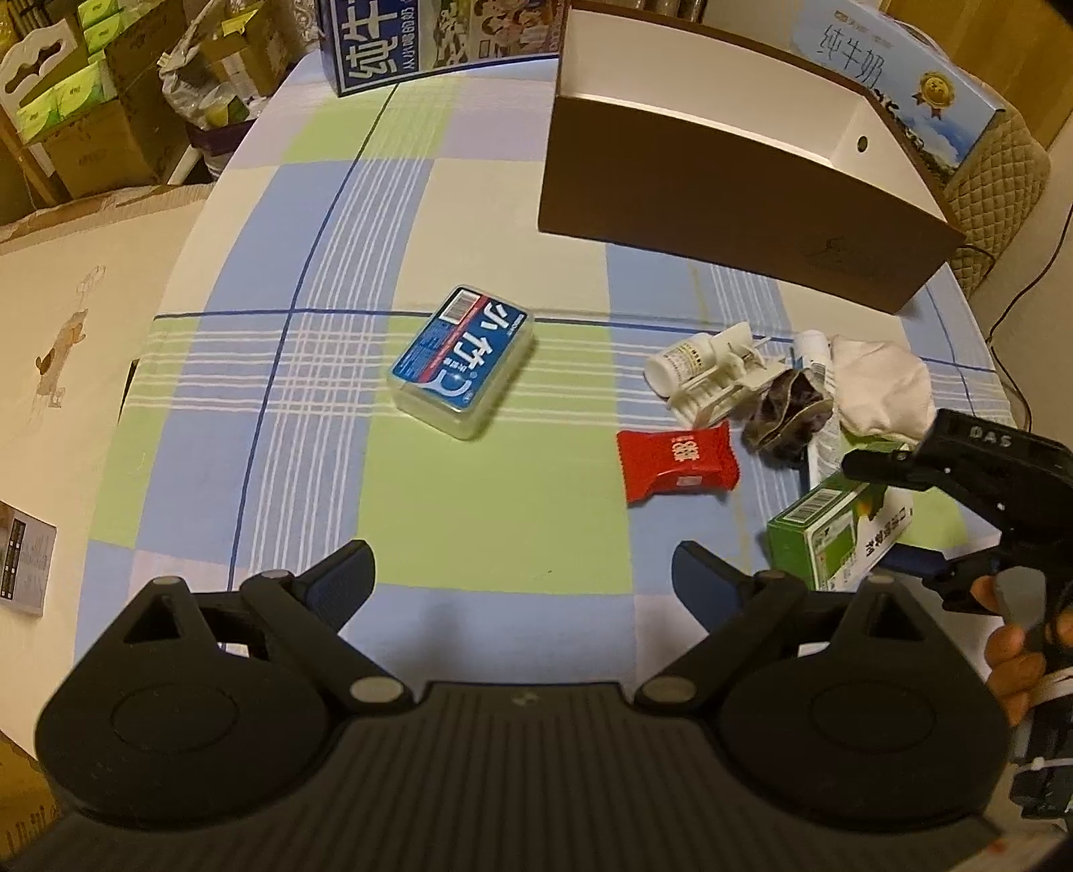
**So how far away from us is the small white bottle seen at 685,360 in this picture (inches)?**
11.5 inches.

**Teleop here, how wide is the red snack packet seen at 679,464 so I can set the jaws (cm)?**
3.6 centimeters.

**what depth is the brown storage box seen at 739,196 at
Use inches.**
11.6 inches.

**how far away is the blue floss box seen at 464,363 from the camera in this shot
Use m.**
0.272 meters.

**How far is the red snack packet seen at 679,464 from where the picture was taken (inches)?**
10.3 inches.

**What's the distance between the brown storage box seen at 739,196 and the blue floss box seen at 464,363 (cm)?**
22.0 centimeters.

